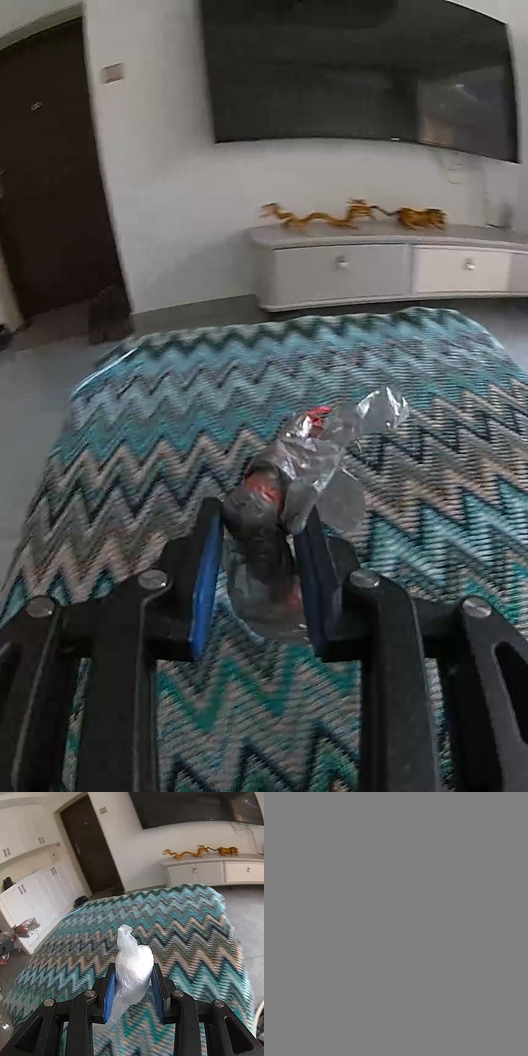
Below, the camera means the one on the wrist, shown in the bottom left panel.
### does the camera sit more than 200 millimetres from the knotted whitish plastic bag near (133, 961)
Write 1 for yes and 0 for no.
0

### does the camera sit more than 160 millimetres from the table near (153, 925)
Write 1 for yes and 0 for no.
1

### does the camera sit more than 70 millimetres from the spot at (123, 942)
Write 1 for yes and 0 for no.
1

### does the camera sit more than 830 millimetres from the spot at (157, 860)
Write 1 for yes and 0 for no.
1

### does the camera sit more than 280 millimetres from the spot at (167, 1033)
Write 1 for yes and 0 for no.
0

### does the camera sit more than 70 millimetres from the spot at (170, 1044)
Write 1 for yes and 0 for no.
1

